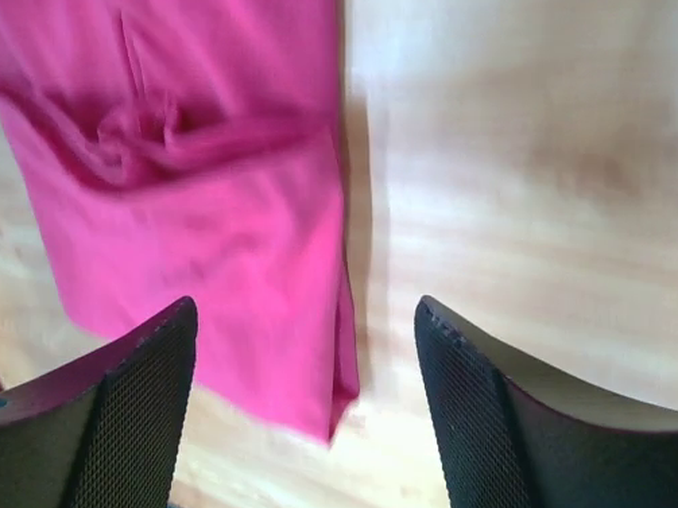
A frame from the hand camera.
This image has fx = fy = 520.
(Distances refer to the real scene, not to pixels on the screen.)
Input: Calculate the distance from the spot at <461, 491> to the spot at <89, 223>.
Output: ~24.8 cm.
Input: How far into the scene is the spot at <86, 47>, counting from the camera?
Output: ~21.4 cm.
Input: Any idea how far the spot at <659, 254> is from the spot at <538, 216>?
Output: ~3.8 cm.
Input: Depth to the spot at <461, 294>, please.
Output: ~21.2 cm.
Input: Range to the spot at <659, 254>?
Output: ~17.0 cm.
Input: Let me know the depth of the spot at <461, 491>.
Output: ~10.7 cm.
